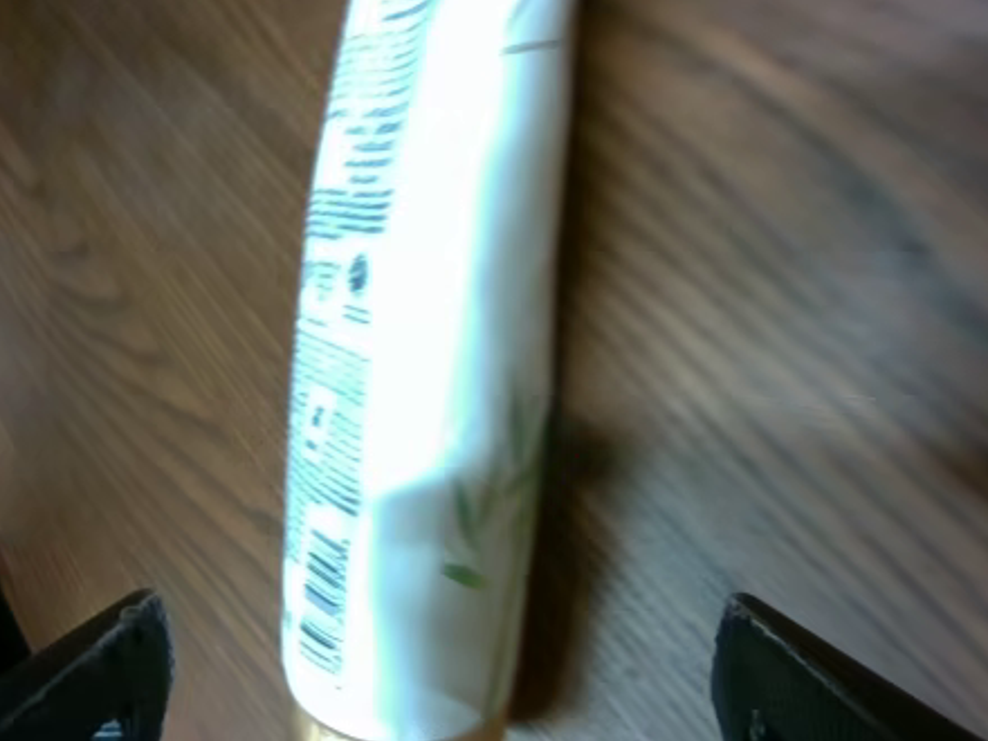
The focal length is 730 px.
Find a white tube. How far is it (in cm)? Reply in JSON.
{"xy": [427, 281], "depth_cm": 11.8}
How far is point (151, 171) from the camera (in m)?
0.236
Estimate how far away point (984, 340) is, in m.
0.107
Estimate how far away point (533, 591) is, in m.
0.163
